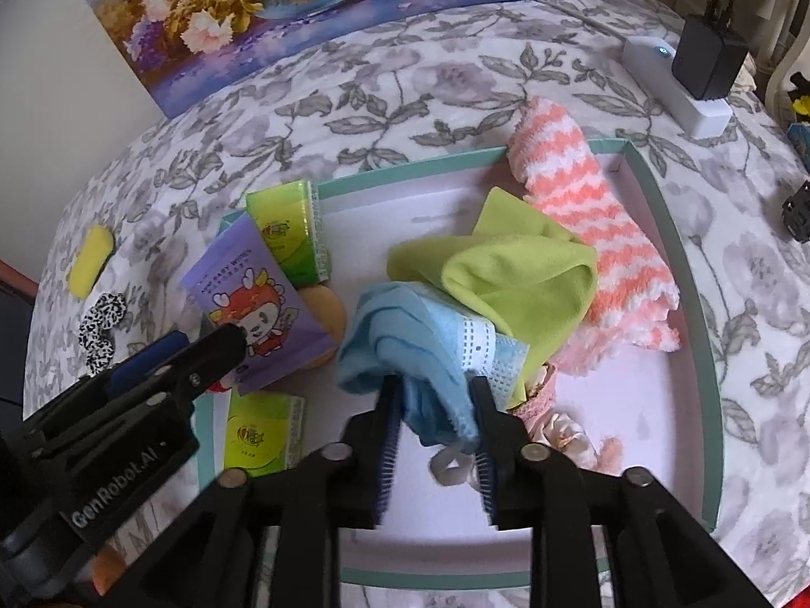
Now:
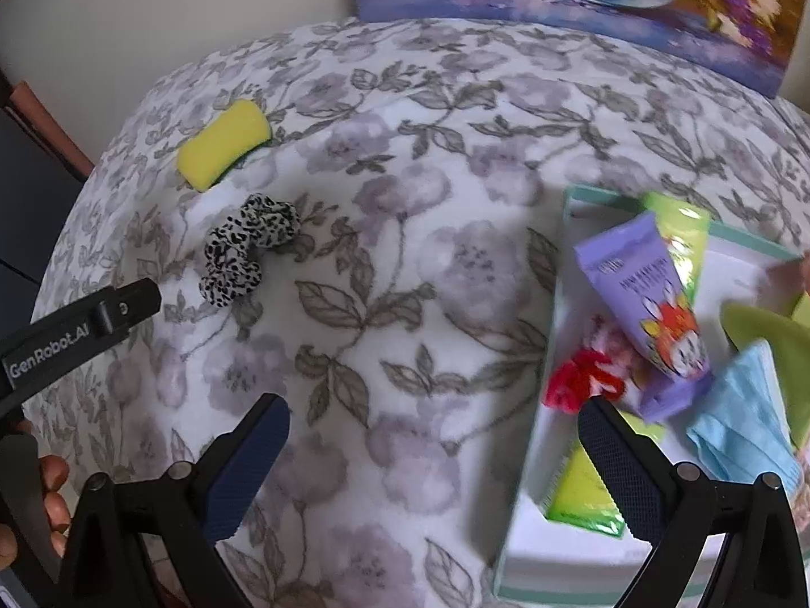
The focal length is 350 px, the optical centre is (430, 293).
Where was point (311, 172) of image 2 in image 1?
[131, 266]
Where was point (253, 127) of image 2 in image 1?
[101, 244]
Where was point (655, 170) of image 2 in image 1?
[335, 151]
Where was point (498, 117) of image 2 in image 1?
[222, 173]
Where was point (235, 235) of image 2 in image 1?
[89, 326]
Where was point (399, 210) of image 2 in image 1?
[164, 278]
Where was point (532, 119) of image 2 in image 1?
[243, 162]
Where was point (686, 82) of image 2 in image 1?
[413, 36]
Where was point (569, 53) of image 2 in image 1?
[295, 76]
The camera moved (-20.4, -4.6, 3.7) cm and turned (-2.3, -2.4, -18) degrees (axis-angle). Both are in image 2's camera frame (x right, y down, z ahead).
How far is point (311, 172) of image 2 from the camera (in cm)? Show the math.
In image 1: (131, 266)
Lens distortion: too large to triangulate
Estimated depth ≈ 26.2 cm
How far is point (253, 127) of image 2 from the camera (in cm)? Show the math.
In image 1: (101, 244)
Lens distortion: too large to triangulate
Estimated depth ≈ 26.6 cm
